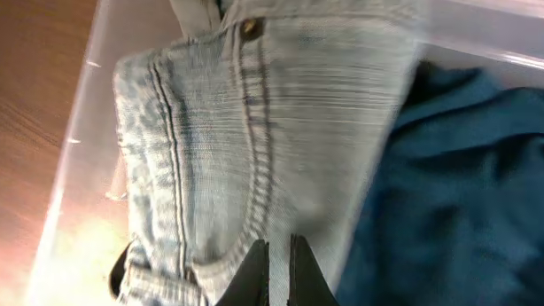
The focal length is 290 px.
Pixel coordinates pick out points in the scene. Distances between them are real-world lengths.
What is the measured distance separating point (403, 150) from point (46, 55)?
423 millimetres

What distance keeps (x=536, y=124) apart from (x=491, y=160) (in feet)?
0.099

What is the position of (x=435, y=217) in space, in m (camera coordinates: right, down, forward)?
(0.107, 0.042, 0.189)

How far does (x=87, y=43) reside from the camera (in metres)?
0.338

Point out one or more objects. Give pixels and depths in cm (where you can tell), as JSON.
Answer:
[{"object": "jeans", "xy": [279, 124]}, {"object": "blue garment", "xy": [455, 195], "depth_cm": 18.5}]

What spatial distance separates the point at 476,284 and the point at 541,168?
79mm

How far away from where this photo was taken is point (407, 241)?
0.196m

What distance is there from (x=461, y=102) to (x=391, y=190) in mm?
71

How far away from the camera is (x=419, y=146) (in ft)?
0.634

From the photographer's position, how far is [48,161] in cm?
35.7

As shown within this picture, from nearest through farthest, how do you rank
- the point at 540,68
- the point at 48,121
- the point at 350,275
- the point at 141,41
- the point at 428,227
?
the point at 540,68 < the point at 428,227 < the point at 350,275 < the point at 141,41 < the point at 48,121

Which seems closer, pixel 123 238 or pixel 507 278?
pixel 507 278

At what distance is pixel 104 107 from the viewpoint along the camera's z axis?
1.096 feet

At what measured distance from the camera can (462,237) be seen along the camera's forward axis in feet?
0.600

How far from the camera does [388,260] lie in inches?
7.96

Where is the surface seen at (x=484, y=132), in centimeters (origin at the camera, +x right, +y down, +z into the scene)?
(13.3, -1.3, 18.0)

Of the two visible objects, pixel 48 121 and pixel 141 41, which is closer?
pixel 141 41

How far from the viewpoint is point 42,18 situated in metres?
0.353
